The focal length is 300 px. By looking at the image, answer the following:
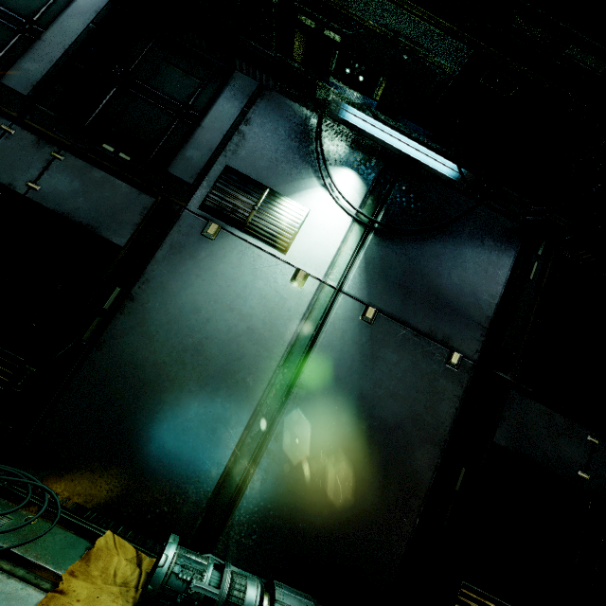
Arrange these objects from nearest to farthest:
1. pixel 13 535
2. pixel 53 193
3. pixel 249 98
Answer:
pixel 13 535 → pixel 53 193 → pixel 249 98

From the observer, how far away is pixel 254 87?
336 cm

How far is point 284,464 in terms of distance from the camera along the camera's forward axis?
2.75 m

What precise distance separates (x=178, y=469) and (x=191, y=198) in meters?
2.54

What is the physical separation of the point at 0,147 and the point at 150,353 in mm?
2479

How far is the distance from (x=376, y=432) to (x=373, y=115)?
3.07 meters

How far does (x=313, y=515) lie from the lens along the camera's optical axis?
8.89 ft

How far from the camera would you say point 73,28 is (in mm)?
3211

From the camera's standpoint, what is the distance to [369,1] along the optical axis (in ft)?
7.35

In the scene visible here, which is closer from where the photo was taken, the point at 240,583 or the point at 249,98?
the point at 240,583

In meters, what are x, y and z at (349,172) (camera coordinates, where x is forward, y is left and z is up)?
(3.33, -0.51, 1.43)

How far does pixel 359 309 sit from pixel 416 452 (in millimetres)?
1474

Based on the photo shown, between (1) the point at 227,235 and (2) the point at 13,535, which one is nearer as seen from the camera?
(2) the point at 13,535

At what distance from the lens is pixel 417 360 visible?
307cm

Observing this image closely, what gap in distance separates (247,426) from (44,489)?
161cm

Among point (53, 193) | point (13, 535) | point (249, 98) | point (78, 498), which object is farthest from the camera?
point (249, 98)

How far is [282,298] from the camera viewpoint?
300 cm

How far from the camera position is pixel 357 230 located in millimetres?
3225

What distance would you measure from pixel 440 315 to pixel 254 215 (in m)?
2.20

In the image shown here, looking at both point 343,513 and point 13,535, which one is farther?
point 343,513

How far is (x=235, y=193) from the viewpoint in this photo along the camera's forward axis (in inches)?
122

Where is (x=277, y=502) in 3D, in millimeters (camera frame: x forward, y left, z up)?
(2693, 223, -1772)

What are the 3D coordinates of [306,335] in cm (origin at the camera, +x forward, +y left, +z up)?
(297, -3, -32)
